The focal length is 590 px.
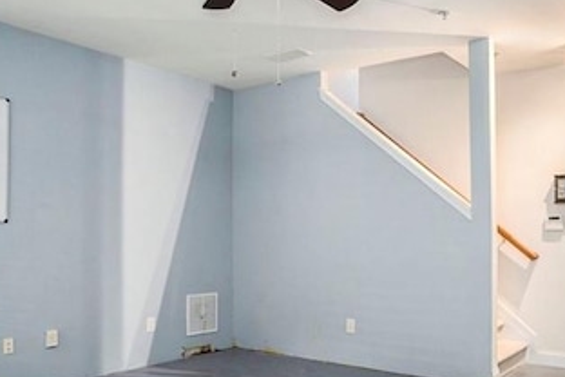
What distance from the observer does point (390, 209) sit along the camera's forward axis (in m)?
4.72

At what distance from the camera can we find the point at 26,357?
14.2 feet

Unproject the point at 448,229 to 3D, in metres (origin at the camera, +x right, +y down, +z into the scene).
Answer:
(1.26, 0.31, 4.35)

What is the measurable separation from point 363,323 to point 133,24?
2.82 metres

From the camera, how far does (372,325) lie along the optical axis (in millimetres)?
4767

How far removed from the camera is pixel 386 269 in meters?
4.71

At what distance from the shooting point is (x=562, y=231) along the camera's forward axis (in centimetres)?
467

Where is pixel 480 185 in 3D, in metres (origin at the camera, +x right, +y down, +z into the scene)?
(1.45, -0.02, 4.17)

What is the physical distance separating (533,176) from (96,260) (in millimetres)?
3621

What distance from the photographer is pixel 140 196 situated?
5130mm

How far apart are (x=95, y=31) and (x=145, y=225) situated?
158cm

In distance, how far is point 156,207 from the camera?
525 cm

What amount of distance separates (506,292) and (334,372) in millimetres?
1662

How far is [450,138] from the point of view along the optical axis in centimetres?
527

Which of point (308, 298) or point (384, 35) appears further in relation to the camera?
point (308, 298)

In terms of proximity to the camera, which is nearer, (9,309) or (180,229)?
(9,309)

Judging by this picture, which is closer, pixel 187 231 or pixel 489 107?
pixel 489 107

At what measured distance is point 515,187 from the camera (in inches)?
194

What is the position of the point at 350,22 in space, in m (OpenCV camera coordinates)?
(0.47, -1.09, 4.01)

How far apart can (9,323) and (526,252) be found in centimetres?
392

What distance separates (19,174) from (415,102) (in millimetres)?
3339
